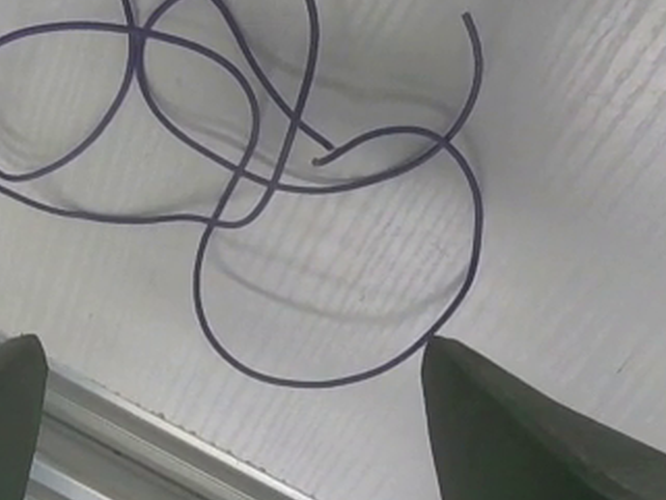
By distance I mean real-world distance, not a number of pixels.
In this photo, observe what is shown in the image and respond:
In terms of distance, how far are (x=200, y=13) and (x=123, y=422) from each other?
0.134 m

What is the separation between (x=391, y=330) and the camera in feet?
0.769

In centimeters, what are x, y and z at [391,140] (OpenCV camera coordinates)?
(1.5, -2.9, 21.5)

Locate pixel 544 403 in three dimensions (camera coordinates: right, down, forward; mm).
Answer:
(28, 21, 113)

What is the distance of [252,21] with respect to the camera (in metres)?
0.209

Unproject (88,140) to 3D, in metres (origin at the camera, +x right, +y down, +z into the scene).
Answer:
(-0.070, -0.032, 0.227)

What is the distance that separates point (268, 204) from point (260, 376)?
2.17 inches

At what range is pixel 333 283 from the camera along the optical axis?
0.761 ft

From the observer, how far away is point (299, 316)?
237 mm

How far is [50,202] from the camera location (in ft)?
0.772

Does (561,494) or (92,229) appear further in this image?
(92,229)

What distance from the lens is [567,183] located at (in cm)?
21.3

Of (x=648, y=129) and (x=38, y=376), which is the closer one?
(x=38, y=376)

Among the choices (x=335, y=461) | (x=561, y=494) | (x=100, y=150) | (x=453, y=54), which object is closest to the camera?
(x=561, y=494)

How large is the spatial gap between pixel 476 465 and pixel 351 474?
13.8cm

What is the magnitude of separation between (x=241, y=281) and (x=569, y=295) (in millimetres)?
90

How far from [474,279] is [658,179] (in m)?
0.051

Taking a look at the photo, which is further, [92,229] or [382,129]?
[92,229]

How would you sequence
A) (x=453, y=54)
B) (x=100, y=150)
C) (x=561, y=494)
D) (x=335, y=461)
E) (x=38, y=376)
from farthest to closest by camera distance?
(x=335, y=461)
(x=100, y=150)
(x=453, y=54)
(x=38, y=376)
(x=561, y=494)

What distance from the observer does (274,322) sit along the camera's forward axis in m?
0.239

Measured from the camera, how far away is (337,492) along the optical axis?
257mm

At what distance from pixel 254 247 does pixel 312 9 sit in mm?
67

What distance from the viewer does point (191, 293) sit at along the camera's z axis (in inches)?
9.42
